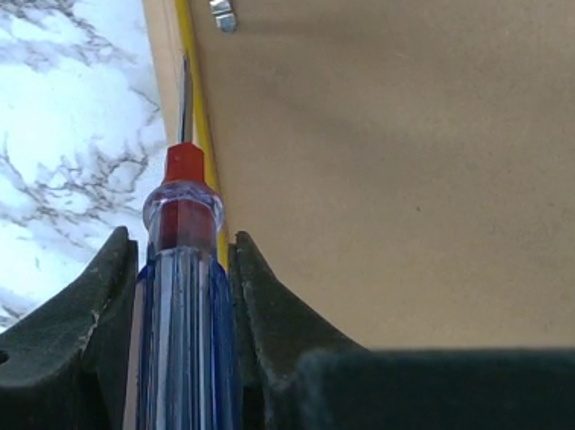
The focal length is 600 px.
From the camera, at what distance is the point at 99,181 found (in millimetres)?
296

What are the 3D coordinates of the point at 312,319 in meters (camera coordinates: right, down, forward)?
(0.003, 0.015, 0.090)

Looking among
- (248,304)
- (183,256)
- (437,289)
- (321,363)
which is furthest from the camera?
(437,289)

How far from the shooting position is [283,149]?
0.241 metres

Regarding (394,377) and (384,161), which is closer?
(394,377)

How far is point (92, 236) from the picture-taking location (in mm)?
313

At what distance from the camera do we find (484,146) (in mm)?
212

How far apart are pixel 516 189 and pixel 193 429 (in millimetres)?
157

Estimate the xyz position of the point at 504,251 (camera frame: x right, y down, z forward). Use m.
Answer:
(0.078, 0.013, 0.227)

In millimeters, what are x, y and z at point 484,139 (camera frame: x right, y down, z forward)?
(67, -26, 211)

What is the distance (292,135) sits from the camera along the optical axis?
0.775ft

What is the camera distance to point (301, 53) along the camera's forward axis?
22.0 centimetres

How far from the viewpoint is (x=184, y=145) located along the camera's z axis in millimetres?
161

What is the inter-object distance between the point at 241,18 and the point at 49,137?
134mm

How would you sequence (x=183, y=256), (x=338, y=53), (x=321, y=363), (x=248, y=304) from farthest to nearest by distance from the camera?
(x=338, y=53) → (x=183, y=256) → (x=248, y=304) → (x=321, y=363)

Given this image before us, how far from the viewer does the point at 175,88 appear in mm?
244

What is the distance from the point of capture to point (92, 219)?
1.012 ft

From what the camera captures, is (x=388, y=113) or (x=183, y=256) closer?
(x=183, y=256)

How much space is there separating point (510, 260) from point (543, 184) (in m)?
0.032

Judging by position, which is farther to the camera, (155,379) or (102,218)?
(102,218)

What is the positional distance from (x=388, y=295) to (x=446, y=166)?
0.062m

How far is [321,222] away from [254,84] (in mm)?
63
